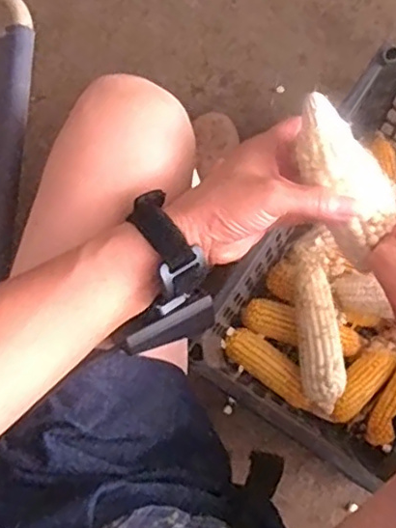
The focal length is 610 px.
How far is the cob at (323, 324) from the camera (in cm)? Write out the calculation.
Opposite edges: (309, 250), (329, 416)
Physical size: about 21.8 cm
Size in the image = sqrt((329 - 309)^2 + (416 - 250)^2) = 167 px
Distance from the camera = focal length * physical size / size in the image = 610 * 21.8 / 167 = 79.6 cm
